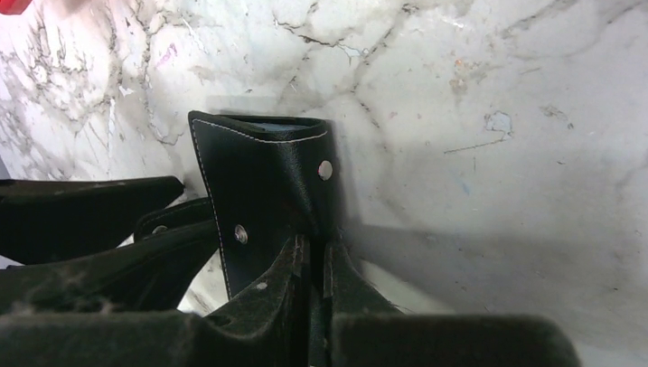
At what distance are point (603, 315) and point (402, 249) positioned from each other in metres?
0.060

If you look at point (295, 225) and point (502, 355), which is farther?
point (295, 225)

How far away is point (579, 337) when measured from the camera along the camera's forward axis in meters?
0.104

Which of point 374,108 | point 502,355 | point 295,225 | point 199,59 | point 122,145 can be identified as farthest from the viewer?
point 122,145

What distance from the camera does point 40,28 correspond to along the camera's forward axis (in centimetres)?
28.1

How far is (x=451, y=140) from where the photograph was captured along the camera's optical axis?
10.9 cm

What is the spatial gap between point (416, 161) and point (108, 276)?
0.396ft

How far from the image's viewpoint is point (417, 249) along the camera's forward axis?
0.131 meters

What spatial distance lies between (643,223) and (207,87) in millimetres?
161

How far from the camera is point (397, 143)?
0.397 ft

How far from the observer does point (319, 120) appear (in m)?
0.137

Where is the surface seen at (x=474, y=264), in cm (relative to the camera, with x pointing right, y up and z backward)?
(4.6, -2.5, -11.9)

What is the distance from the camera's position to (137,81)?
217mm

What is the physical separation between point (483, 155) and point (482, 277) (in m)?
0.039

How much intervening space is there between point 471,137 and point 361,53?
0.135 ft

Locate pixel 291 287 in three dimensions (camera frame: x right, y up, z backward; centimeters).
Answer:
(-0.8, -2.5, -9.5)

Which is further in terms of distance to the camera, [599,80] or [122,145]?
[122,145]

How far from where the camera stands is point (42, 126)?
0.374 meters

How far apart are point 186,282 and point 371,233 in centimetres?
10.3

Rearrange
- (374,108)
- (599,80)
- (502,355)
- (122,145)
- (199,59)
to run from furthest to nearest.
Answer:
(122,145) → (199,59) → (374,108) → (599,80) → (502,355)

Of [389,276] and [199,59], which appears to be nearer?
[389,276]

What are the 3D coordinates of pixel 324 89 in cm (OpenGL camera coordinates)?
(0.0, 3.1, -13.2)

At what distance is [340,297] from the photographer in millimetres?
86
